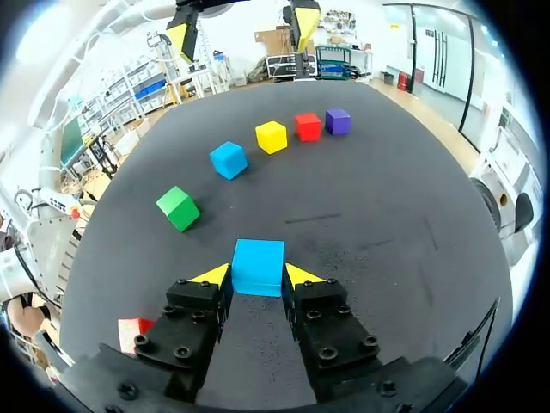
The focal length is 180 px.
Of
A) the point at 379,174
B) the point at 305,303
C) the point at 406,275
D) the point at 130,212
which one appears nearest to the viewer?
the point at 305,303

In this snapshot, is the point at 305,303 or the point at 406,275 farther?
the point at 406,275

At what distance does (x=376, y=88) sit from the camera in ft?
8.571

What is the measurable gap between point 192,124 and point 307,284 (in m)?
0.387

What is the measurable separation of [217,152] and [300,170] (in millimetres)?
99

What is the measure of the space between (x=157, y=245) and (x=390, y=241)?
231mm

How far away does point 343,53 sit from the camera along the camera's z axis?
2703mm

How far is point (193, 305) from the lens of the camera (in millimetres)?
63

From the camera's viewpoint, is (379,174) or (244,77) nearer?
(379,174)

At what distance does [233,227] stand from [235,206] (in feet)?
0.085

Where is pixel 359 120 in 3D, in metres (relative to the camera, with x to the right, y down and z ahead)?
(0.172, -0.142, 0.270)

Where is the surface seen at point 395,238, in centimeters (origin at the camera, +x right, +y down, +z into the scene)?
(12.2, 3.5, 13.2)

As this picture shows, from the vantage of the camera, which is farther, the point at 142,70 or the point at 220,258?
the point at 142,70

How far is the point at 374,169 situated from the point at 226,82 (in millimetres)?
3704

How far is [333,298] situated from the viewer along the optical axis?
0.065 m

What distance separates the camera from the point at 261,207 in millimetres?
180

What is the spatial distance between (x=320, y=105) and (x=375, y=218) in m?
0.276

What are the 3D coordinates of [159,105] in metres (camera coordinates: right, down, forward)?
(-2.578, -2.355, 3.519)

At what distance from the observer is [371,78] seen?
10.006 feet

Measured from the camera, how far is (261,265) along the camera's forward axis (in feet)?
0.317

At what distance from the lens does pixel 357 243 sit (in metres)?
0.138

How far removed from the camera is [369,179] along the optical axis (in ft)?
0.598

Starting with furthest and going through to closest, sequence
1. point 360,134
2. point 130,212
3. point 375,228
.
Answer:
1. point 360,134
2. point 130,212
3. point 375,228
